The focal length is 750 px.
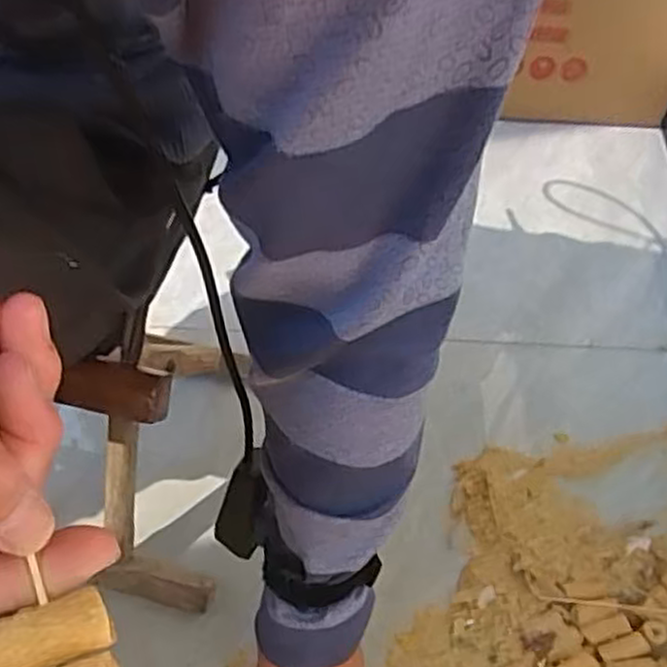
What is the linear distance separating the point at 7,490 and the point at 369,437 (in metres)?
0.181

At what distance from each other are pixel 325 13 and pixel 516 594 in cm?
52.7

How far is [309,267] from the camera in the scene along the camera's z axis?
285mm

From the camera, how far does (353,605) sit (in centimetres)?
43.5

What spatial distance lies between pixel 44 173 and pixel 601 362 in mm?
637

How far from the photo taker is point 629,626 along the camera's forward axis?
0.573 meters

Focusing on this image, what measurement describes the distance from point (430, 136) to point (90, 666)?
0.192 metres

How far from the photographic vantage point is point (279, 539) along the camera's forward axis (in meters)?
0.418

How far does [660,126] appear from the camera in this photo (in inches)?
39.37

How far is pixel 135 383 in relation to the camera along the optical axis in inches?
14.71

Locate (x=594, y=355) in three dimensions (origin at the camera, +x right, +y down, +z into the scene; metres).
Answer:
(0.276, 0.032, 0.799)

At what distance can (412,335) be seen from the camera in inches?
12.77

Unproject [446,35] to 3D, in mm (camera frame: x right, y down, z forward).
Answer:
(31, -78, 228)

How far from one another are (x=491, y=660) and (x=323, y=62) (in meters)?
0.511

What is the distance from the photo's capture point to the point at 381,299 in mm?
285

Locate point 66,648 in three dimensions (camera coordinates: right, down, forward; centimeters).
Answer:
(-7.8, 9.2, 20.2)

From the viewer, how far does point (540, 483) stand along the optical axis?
68.6 cm
